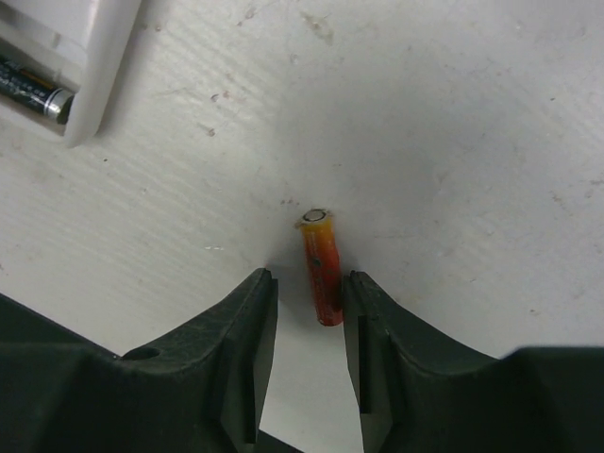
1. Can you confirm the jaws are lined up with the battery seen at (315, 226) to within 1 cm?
no
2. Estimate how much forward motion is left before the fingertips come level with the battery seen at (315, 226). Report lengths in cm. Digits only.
0.6
